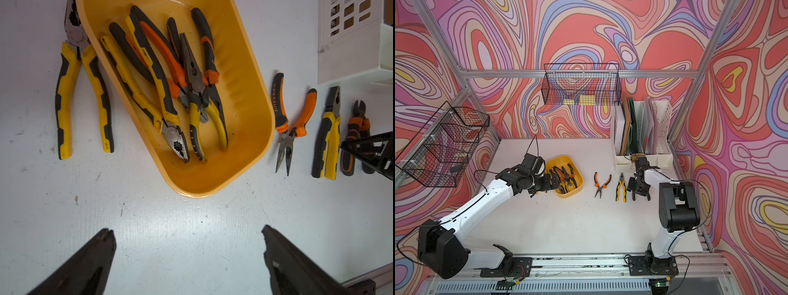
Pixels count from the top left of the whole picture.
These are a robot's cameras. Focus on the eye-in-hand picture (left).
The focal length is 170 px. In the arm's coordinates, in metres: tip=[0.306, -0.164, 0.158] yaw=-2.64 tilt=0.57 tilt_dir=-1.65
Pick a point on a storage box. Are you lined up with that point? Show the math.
Storage box: at (252, 143)
Where the gripper would land: (153, 182)
Error right in the image ≈ 0.139 m
Error up in the image ≈ 0.052 m
Image right, in the arm's axes = (cos(yaw), sin(yaw)) = (cos(-2.64), sin(-2.64)) = (-0.877, -0.481)
Image up, in the arm's axes = (-sin(yaw), cos(yaw)) = (0.481, -0.877)
Move = error right × image right + error up × image up = 0.139 × (-0.877, -0.481) + 0.052 × (0.481, -0.877) = (-0.097, -0.112) m
New position = tip + move = (0.306, -0.164) + (-0.097, -0.112) = (0.209, -0.276) m
Distance to move = √((-0.097)² + (-0.112)²) = 0.148 m
Lined up (within 0.02 m)? 0.148 ≥ 0.02, so no
